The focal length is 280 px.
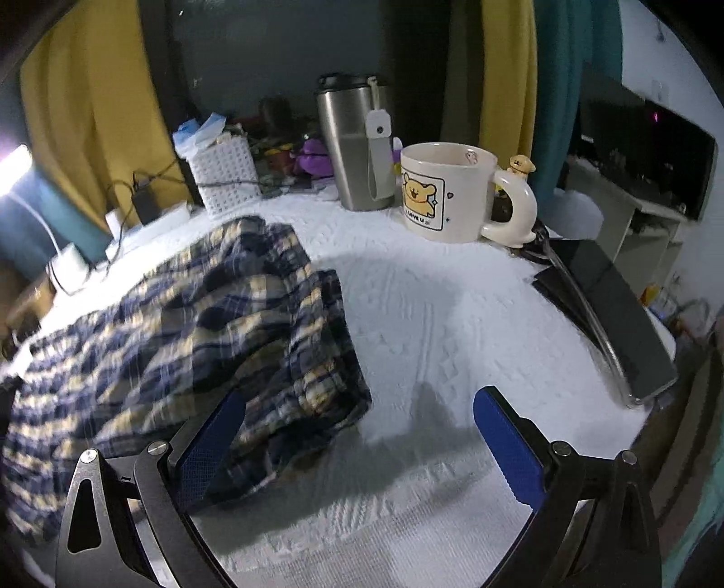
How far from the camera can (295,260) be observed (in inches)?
7.03

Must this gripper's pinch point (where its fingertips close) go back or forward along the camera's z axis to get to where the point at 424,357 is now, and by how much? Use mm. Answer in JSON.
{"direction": "forward", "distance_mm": 44}

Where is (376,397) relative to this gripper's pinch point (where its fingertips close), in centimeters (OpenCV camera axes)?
(0.8, 1.5, 2.9)

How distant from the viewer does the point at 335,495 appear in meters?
0.120

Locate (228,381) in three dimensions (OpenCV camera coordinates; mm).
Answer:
(-72, 39, 138)

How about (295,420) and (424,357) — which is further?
(424,357)

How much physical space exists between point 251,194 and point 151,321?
0.297 metres

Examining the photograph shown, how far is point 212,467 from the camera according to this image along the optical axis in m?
0.073

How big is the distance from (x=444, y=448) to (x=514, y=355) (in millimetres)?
79

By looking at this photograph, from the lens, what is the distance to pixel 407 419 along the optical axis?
14.6 cm

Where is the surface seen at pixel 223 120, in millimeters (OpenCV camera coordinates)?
(-190, -263, 289)

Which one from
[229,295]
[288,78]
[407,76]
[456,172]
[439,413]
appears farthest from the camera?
[407,76]

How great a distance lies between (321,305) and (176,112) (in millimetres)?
464

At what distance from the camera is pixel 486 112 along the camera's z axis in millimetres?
420

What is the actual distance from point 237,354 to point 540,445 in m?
0.144

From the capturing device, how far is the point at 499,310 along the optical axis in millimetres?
191

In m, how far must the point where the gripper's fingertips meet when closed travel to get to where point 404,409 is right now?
0.038

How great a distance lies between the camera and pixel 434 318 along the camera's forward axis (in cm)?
19.4

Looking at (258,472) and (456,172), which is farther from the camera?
(456,172)

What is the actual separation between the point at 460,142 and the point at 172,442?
0.678 m

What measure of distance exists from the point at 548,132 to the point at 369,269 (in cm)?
60.2

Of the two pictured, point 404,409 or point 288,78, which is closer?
point 404,409

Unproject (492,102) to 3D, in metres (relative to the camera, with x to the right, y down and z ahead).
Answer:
(0.263, -0.411, 0.392)

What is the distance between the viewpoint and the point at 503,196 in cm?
22.6

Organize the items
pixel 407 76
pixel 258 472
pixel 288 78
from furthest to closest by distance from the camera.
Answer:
pixel 407 76 → pixel 288 78 → pixel 258 472

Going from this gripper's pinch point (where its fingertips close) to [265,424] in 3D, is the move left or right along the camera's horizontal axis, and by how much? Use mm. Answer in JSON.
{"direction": "left", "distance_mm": 47}

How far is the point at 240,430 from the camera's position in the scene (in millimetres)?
122
